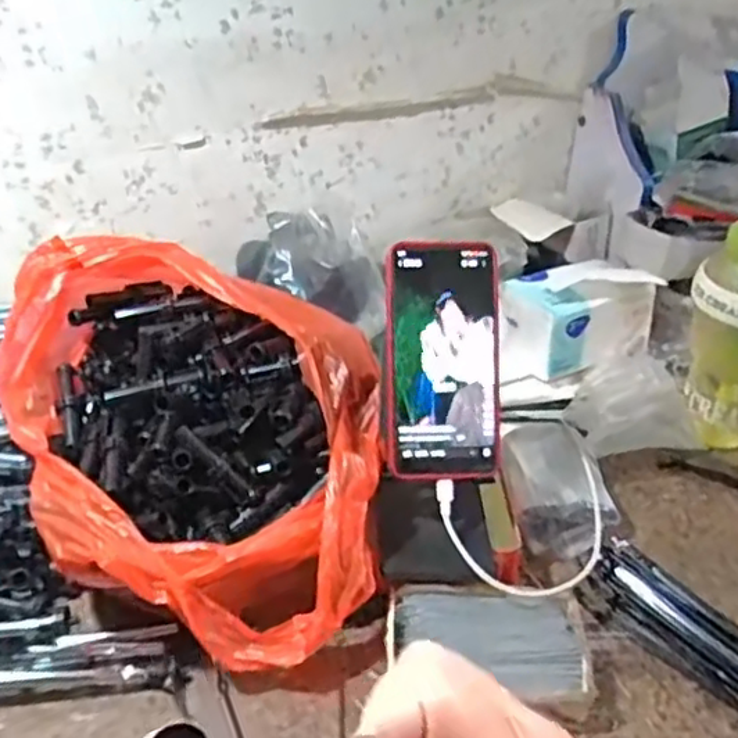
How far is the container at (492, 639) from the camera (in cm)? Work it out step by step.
Edges: (394, 642), (592, 660)
Physical size across the line of sight: about 13.2 cm
Apparent size = sqrt((592 - 394)^2 + (660 - 642)^2) = 199 px
Focal length: about 780 px
Distance from the camera = focal length * physical size / apparent size = 780 * 13.2 / 199 = 51.7 cm
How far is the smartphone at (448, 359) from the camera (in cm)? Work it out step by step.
Edges: (442, 241), (440, 478)
Physical size across the line of sight: about 16.5 cm
Apparent size = sqrt((442 - 440)^2 + (478 - 241)^2) = 237 px
Distance from the camera = focal length * physical size / apparent size = 780 * 16.5 / 237 = 54.3 cm
